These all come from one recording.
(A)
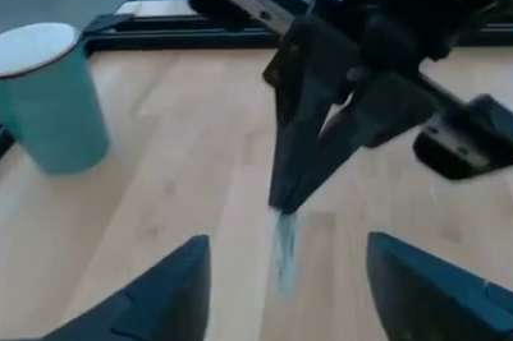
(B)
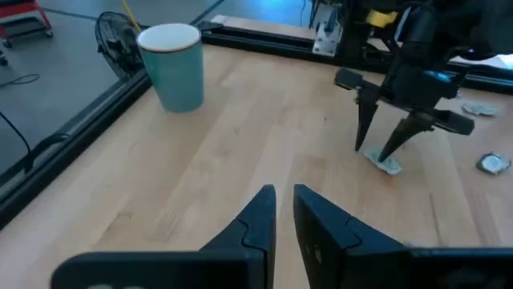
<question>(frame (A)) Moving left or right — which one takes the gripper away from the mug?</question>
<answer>right</answer>
